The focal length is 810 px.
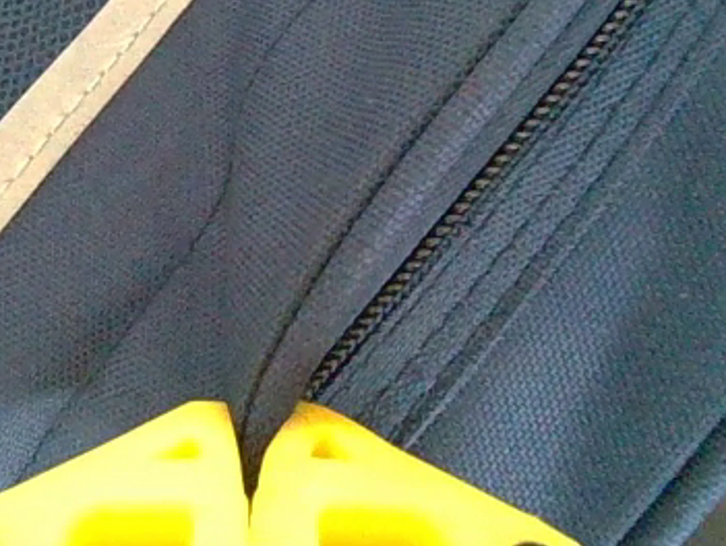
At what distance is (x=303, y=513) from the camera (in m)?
0.070

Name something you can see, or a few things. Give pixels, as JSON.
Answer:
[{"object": "zipper", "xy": [561, 87]}]

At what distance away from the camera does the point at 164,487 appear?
7.2 cm

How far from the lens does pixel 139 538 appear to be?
0.071 m

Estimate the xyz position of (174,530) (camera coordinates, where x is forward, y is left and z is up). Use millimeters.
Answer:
(70, 16, -22)

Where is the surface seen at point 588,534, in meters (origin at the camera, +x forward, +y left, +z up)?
(0.113, -0.028, -0.033)

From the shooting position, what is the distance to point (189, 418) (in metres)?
0.085

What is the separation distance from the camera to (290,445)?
0.081 meters

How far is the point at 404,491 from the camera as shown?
7.5cm

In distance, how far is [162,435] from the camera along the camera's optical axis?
82mm

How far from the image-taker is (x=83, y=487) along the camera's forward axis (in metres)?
0.071
